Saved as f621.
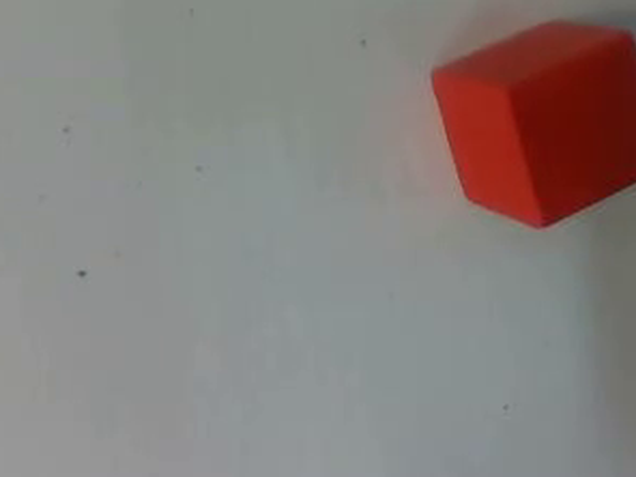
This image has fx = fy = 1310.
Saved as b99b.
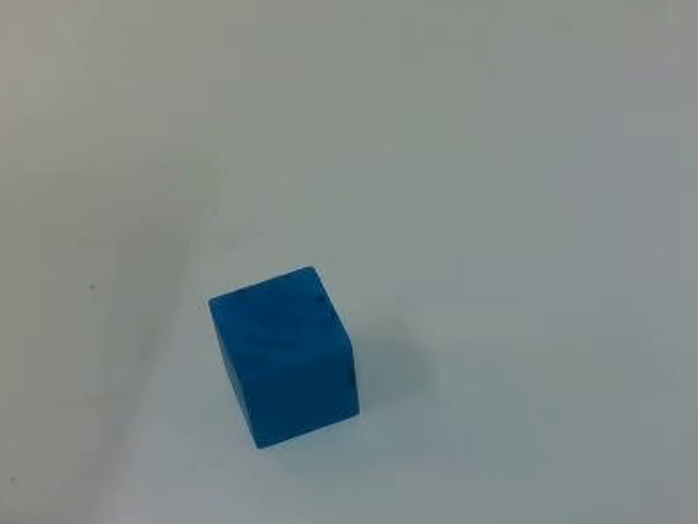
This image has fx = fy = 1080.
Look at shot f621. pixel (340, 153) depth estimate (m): 0.251
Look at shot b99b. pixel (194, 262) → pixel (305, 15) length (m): 0.219
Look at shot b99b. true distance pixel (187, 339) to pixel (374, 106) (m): 0.192
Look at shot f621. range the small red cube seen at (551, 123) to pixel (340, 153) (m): 0.041
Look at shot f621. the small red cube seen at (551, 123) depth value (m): 0.234
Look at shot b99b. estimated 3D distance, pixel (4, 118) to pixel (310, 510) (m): 0.332
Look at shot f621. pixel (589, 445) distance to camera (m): 0.287
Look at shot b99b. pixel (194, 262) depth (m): 0.551
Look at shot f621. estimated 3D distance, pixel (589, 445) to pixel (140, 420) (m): 0.101
